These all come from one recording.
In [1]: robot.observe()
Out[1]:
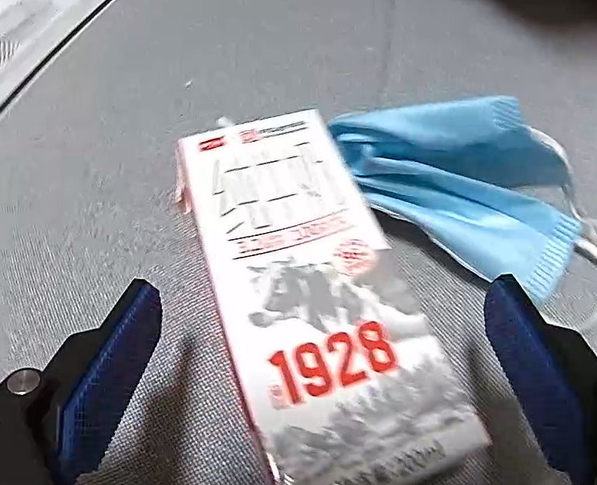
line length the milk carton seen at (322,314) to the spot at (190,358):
56 millimetres
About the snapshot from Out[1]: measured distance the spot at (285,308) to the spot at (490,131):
80 millimetres
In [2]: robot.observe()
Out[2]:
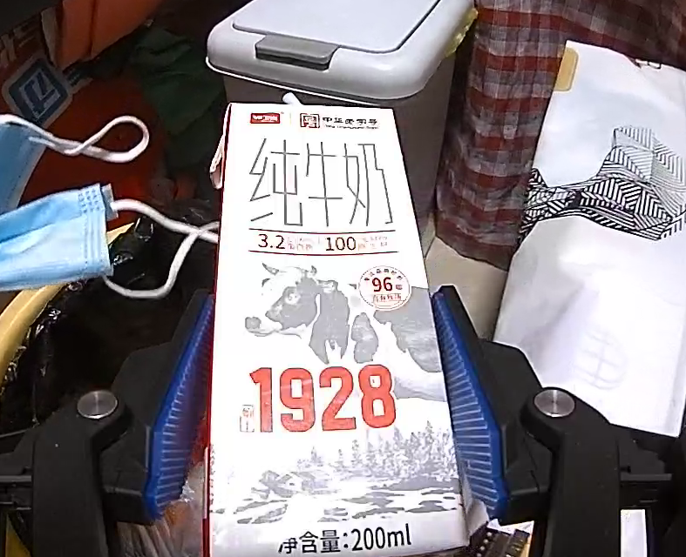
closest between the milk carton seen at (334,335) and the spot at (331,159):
The milk carton seen at (334,335)
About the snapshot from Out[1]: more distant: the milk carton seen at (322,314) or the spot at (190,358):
The spot at (190,358)
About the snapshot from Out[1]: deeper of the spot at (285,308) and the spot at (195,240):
The spot at (195,240)
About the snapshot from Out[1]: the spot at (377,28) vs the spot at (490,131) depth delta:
127 millimetres
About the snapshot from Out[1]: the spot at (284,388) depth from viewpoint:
105 millimetres
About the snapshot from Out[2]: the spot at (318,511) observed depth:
90 millimetres
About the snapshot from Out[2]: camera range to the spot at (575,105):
376 millimetres
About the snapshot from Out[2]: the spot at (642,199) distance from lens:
307 millimetres
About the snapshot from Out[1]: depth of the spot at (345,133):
154 millimetres
